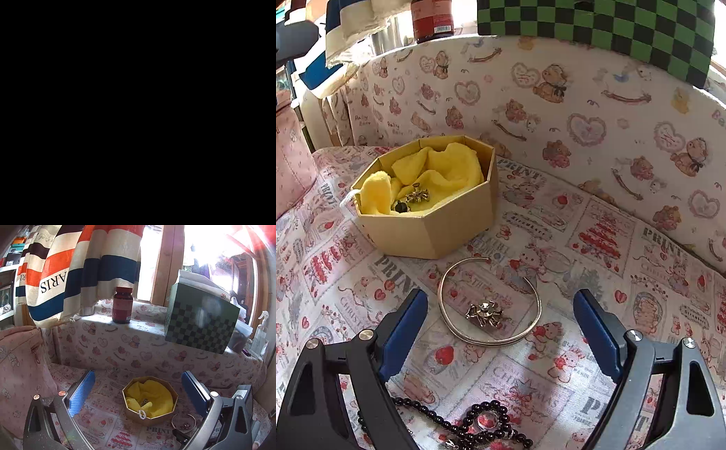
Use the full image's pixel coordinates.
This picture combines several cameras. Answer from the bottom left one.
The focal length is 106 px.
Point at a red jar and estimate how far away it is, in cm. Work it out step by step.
Position in the image: (123, 305)
Endpoints: (112, 305), (132, 306)
Apparent span = sqrt((132 - 112)**2 + (306 - 305)**2) = 20 px
True span ~ 5.5 cm
Depth = focal length * true span / apparent span = 106 * 5.5 / 20 = 29.1 cm
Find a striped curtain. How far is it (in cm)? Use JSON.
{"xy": [72, 268], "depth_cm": 16.7}
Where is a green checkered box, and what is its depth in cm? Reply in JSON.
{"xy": [198, 327], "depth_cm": 20.7}
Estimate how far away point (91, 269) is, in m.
0.174
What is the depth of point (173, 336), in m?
0.230
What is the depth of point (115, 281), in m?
0.235
